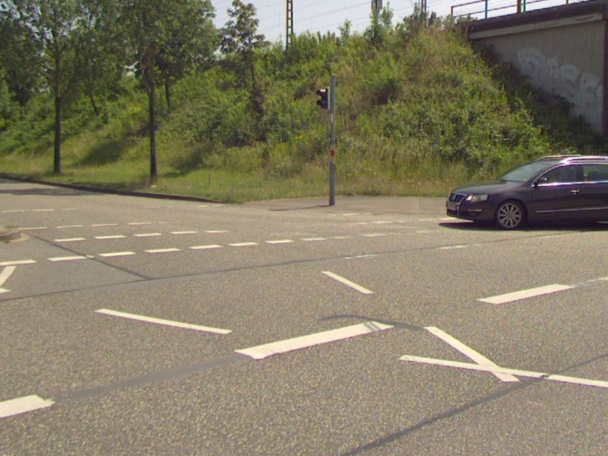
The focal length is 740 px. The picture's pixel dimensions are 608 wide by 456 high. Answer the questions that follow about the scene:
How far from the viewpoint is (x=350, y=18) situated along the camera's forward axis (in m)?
38.9

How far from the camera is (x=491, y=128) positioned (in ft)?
86.9

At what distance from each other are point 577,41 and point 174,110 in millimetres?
26851

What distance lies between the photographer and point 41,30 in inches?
1279

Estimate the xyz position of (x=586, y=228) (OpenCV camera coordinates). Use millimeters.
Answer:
(5735, -6, 14997)

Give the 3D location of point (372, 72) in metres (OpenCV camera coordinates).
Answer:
(2.81, -6.14, 29.79)

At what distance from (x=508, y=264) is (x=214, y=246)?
4.24 m

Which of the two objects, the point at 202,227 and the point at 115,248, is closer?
the point at 115,248

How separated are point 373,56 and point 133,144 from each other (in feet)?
52.9

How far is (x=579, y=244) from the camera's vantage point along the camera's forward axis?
12.1m

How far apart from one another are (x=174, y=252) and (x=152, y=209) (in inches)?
313

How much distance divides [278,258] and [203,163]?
24.0m

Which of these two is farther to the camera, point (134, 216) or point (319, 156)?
point (319, 156)

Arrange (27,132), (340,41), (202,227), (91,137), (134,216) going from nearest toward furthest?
1. (202,227)
2. (134,216)
3. (340,41)
4. (91,137)
5. (27,132)

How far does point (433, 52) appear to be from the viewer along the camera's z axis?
31.4m

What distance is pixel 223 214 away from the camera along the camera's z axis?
55.5 feet

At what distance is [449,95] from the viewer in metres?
28.0

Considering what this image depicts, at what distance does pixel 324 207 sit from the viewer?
63.5ft

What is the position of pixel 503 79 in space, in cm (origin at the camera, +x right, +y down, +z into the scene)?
(826, -589, 2995)

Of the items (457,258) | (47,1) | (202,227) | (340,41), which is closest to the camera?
(457,258)

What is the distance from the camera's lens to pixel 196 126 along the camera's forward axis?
39.9 meters

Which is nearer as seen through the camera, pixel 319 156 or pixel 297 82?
pixel 319 156

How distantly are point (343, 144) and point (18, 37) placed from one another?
19.7m
